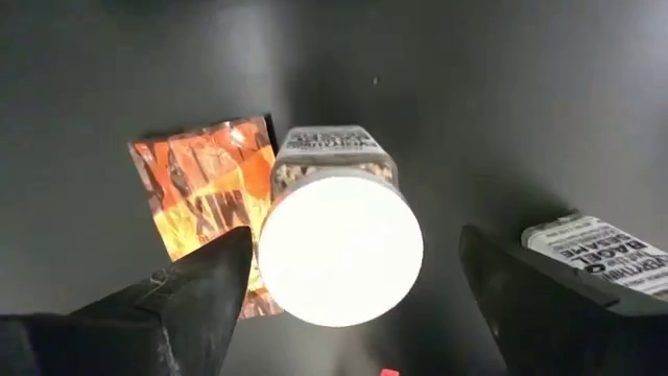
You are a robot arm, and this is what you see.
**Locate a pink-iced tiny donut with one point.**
There isn't a pink-iced tiny donut in this view.

